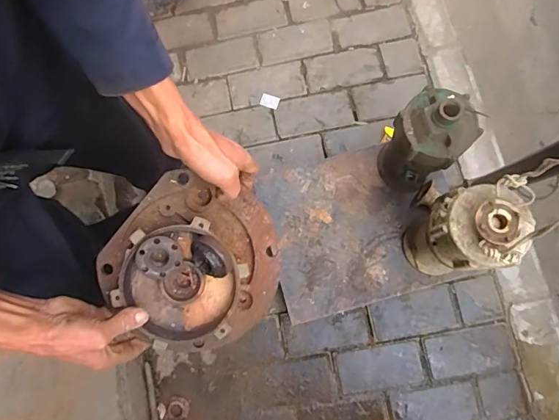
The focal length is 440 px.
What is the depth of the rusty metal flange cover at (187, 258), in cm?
55.9
